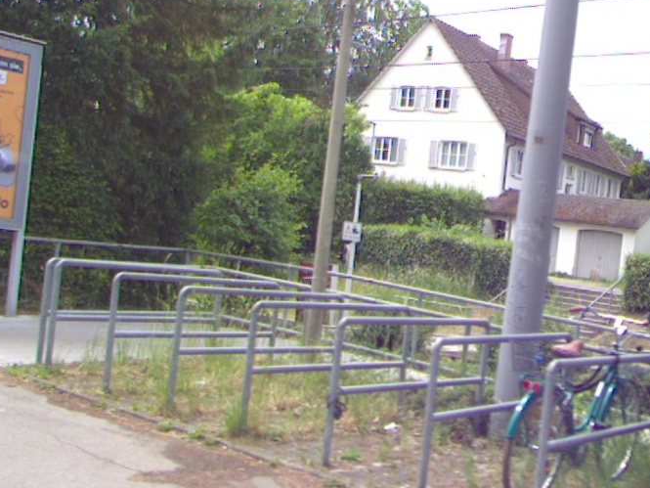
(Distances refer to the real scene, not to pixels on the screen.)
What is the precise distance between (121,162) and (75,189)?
73 centimetres

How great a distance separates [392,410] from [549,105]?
254 cm

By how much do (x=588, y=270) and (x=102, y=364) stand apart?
36881 millimetres

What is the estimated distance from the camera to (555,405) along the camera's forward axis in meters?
4.93

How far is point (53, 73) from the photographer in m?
11.8

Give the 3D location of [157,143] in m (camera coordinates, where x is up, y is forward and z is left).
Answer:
(1.34, 13.93, 2.22)

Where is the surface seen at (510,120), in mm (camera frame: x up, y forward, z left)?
(6049, 48397, -9502)

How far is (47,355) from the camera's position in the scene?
913cm

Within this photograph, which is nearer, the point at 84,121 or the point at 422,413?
the point at 422,413

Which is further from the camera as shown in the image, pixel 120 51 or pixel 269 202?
pixel 269 202

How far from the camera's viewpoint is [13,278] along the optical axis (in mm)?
11273

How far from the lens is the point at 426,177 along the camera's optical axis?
5000cm

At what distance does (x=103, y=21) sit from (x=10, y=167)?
7.01 ft

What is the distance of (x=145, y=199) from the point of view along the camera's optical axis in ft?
41.8

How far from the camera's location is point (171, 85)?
12.3 meters

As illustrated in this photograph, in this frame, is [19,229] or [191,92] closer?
[19,229]

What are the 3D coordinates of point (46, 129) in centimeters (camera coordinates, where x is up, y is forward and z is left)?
(127, 1191, 313)

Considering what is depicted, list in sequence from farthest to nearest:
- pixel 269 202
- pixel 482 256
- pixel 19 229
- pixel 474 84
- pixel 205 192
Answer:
pixel 474 84 > pixel 482 256 > pixel 269 202 > pixel 205 192 > pixel 19 229

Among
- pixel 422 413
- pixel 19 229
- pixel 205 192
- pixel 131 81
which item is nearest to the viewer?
pixel 422 413

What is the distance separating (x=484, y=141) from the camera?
48033 mm

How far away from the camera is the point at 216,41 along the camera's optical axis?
13.1 metres

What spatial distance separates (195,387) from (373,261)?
26.2 metres

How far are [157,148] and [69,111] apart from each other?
125 cm
